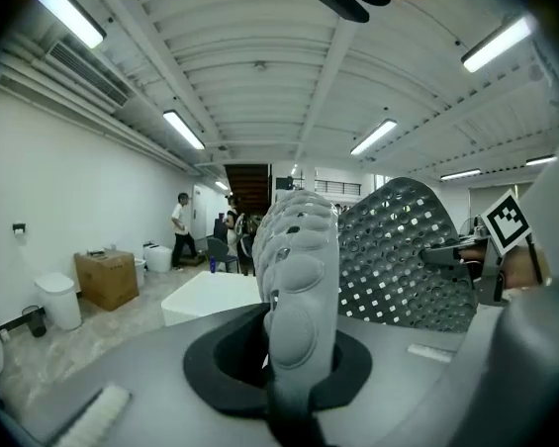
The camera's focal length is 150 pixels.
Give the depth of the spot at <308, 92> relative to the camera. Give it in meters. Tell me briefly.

The camera depth at the spot at <308, 92> is 1.57 metres.

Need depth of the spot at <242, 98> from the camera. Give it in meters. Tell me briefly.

The camera depth at the spot at <242, 98> is 1.67 metres.

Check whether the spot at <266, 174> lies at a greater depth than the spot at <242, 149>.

Yes.

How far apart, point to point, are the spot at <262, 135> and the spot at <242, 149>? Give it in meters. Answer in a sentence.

Going straight from the spot at <262, 135> to the spot at <242, 149> covers 0.83 metres.

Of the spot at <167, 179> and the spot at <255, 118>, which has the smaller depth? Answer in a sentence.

Out of the spot at <167, 179> and the spot at <255, 118>, closest to the camera is the spot at <255, 118>.

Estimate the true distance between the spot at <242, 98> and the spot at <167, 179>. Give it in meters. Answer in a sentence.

The real-world distance between the spot at <242, 98> and the spot at <167, 179> is approximately 2.70 metres.

